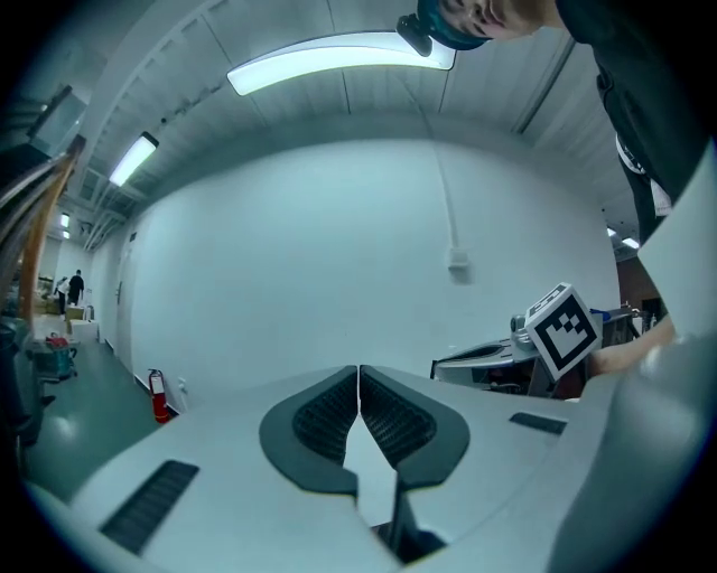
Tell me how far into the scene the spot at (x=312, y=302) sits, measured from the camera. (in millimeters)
817

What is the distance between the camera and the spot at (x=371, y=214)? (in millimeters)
859

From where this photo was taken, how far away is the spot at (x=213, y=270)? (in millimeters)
929

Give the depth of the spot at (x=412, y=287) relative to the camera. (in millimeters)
777

